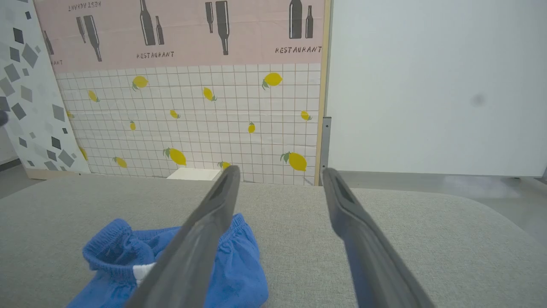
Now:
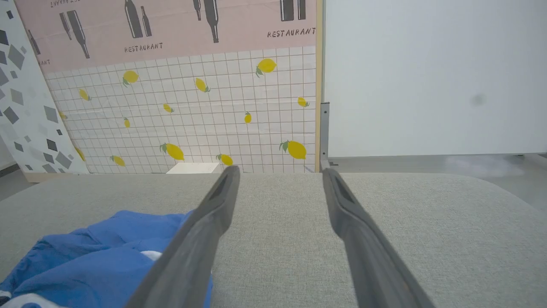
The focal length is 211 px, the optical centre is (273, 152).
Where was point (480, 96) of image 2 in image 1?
[478, 119]
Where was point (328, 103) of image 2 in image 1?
[330, 118]
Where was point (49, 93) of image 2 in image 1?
[58, 93]
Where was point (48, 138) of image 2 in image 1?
[53, 136]
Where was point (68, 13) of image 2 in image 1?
[85, 17]
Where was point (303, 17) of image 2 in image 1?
[310, 36]
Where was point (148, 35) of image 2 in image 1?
[161, 43]
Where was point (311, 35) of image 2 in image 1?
[317, 53]
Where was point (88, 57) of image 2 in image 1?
[100, 60]
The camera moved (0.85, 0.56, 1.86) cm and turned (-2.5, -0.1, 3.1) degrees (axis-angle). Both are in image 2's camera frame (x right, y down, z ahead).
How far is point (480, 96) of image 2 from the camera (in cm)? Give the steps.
Match in image 1: (478, 119)
Lens distortion: too large to triangulate
Depth by eye ≈ 87.7 cm
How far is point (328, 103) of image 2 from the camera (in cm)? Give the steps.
Match in image 1: (330, 118)
Lens distortion: small
Without the rotation = (330, 118) rotated by (2.5, 0.1, -3.1) degrees = (329, 105)
Parallax in y = 105 - 103 = 2 px, too small to triangulate
Depth by eye ≈ 95.5 cm
